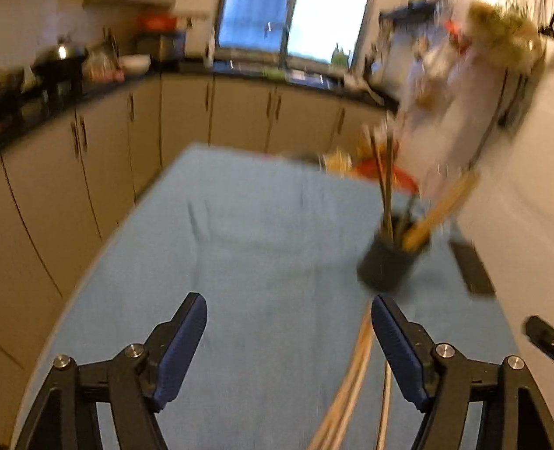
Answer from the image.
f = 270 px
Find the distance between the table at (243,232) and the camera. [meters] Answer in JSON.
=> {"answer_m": 0.421}
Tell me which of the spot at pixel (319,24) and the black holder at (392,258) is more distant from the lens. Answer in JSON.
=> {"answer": "spot at pixel (319,24)"}
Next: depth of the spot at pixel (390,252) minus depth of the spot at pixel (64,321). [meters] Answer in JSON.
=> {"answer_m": 0.098}
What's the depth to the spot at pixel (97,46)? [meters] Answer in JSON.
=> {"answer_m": 1.140}
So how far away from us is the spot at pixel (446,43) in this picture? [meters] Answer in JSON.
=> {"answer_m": 0.677}
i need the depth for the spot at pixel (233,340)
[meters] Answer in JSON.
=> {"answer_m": 0.277}
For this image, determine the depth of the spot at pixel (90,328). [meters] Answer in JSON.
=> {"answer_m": 0.239}
